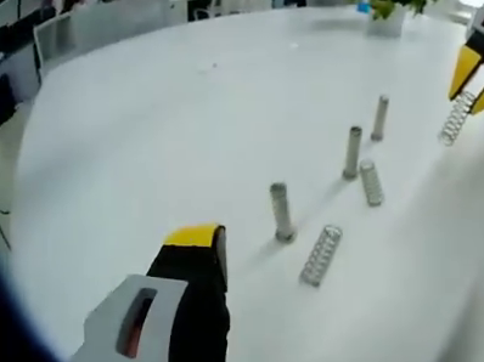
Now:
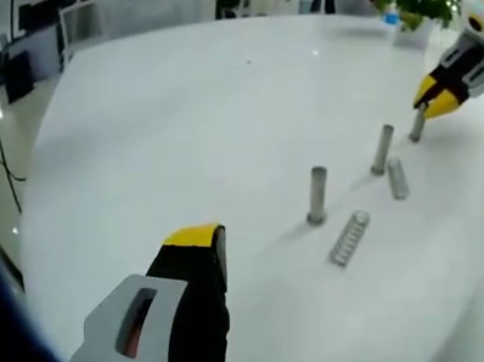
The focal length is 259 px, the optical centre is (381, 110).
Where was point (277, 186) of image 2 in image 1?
[244, 201]
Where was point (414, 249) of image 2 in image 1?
[392, 261]
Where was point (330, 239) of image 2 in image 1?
[301, 258]
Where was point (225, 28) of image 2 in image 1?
[194, 31]
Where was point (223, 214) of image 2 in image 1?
hidden
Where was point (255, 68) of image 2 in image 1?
[222, 71]
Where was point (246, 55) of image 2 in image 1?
[213, 57]
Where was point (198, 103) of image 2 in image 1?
[164, 115]
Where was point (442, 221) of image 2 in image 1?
[422, 227]
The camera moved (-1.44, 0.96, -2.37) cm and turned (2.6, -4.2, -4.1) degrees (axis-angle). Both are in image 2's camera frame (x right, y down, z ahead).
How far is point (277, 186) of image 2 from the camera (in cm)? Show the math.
Same point in image 1: (244, 201)
Lens distortion: too large to triangulate
Estimated depth: about 23.0 cm
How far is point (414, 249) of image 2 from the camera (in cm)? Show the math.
Same point in image 1: (392, 261)
Lens distortion: too large to triangulate
Estimated depth: about 19.6 cm
